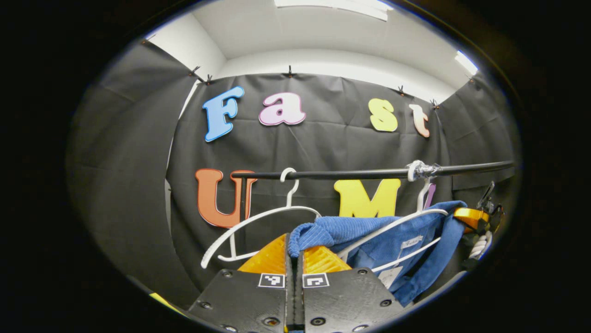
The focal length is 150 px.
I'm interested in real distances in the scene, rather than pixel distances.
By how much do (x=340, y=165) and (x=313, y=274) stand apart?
0.544 meters

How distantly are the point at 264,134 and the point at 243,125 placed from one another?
115 mm

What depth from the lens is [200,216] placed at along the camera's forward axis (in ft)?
1.768

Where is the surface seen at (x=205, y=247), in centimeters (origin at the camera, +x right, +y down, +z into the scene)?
(-42.1, 41.3, 52.0)

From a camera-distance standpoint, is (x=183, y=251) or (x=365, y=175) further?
(x=183, y=251)

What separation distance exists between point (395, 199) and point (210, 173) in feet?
2.698

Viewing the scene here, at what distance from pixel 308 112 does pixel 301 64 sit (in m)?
0.940

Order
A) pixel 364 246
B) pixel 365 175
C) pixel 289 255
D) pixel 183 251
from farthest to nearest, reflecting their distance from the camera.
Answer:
pixel 183 251
pixel 365 175
pixel 364 246
pixel 289 255

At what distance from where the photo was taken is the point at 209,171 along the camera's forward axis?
22.33 inches

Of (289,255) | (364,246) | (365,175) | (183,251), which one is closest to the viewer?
(289,255)

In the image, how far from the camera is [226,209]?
550 millimetres

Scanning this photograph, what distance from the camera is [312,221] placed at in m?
0.542

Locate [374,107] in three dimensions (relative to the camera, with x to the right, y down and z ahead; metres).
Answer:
(0.423, -0.374, 0.625)

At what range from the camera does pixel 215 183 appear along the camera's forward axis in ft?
1.843

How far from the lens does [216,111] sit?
0.610 metres

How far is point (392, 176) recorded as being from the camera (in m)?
0.181

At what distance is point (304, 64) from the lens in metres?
1.055

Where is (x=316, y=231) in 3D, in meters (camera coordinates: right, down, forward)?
(0.021, 0.065, 0.126)

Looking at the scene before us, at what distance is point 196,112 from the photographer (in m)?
0.609

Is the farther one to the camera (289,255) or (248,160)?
(248,160)

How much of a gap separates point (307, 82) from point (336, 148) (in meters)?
0.444

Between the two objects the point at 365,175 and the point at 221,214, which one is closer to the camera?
the point at 365,175

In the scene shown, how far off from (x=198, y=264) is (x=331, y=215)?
74.7cm
